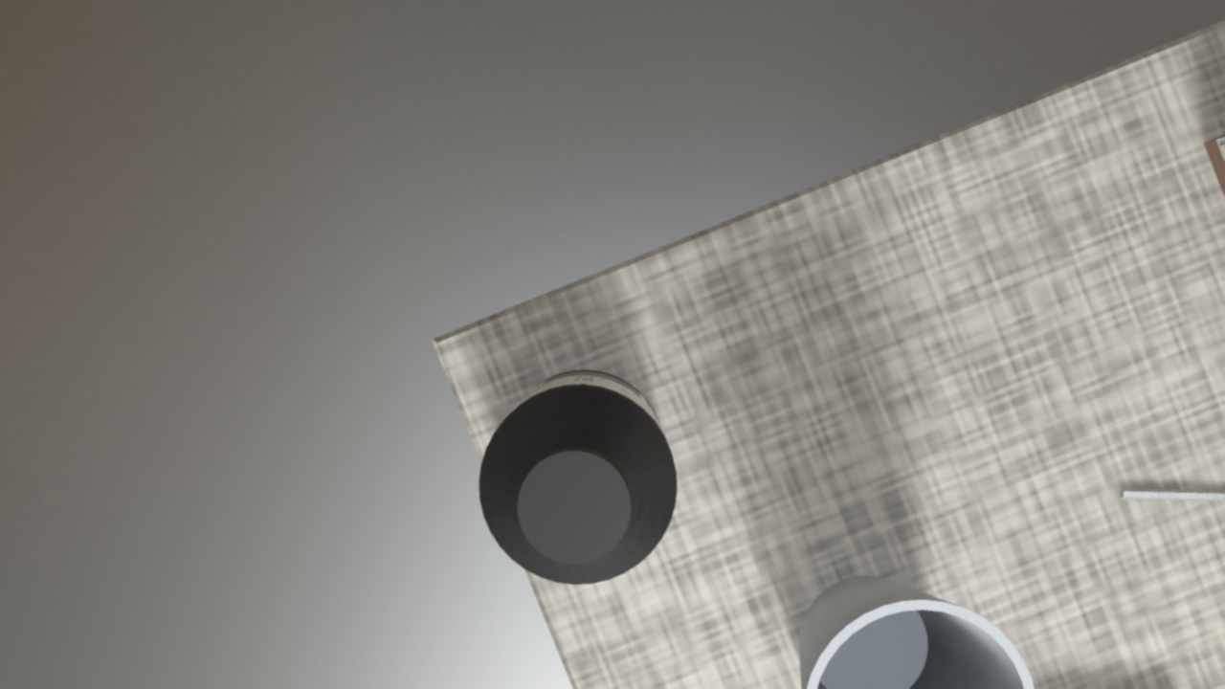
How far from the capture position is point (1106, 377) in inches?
24.82

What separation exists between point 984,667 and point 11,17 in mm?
1025

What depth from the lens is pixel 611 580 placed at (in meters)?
0.633

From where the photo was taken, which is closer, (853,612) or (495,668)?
(853,612)

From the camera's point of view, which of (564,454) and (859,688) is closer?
(564,454)

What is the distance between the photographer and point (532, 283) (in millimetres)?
1335

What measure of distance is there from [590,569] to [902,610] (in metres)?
0.097

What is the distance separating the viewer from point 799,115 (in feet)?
4.367

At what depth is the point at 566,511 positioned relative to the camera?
0.459 metres

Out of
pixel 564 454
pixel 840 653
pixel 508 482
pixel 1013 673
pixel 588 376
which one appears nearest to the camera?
pixel 564 454

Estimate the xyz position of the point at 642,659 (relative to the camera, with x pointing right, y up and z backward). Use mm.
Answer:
(11, -115, -633)

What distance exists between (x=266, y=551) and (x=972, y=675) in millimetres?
858

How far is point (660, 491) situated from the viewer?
0.500 meters

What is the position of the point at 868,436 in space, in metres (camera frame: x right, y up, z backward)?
(0.093, -0.034, -0.631)

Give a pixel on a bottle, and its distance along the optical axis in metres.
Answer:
(579, 479), 0.458 metres

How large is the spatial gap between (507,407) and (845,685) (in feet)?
0.521

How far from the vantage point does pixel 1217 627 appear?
0.633m

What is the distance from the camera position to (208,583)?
4.399 ft
